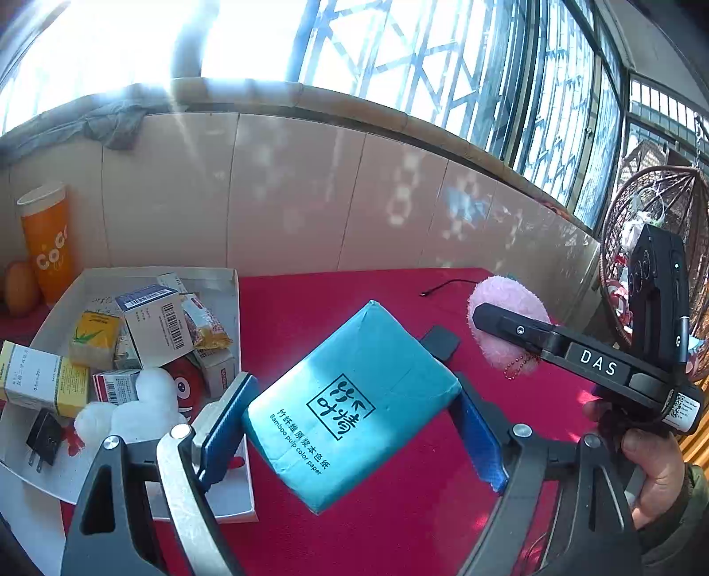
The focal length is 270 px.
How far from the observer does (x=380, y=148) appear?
40.1 cm

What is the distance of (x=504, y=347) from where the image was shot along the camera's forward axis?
0.157 m

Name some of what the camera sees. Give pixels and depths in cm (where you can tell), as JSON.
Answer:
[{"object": "teal tissue pack", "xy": [350, 408], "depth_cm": 8.9}, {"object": "red-and-white plush toy", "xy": [151, 399], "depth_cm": 14.0}, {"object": "wicker hanging chair", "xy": [656, 222]}, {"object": "white tray", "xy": [67, 479]}, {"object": "orange Coco cup", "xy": [49, 244]}, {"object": "black plug", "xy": [44, 437]}]

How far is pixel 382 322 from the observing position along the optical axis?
10.4 cm

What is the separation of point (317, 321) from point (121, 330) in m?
0.248

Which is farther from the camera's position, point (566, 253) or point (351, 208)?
point (566, 253)

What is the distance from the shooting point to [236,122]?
11.18 inches

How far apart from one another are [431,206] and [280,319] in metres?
0.375

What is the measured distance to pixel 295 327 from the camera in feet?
1.119

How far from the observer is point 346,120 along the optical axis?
38.4 centimetres

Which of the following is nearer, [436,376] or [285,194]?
[436,376]

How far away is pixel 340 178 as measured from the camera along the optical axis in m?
0.402

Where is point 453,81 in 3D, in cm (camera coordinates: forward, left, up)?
(58.1, -30.6, 65.7)

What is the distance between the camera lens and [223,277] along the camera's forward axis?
1.122 feet

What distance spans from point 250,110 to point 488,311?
1.292 feet

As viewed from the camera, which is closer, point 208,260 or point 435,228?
point 208,260

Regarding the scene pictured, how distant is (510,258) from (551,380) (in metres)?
0.556

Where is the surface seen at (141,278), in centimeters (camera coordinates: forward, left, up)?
(29.6, 29.2, 3.1)
